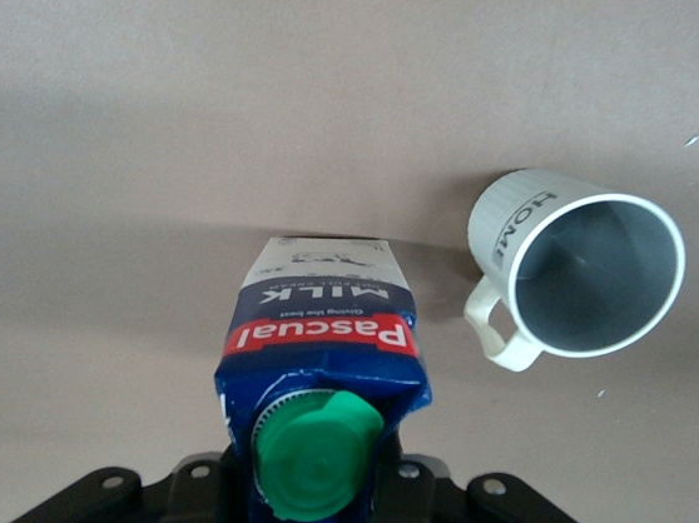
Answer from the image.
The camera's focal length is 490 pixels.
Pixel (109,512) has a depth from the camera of 101 mm.
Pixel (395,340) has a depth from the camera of 147 mm.
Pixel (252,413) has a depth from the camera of 129 mm.
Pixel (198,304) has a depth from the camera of 328 mm.
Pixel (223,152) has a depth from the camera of 296 mm.
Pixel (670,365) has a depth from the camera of 348 mm.
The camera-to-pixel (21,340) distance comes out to 335 mm.
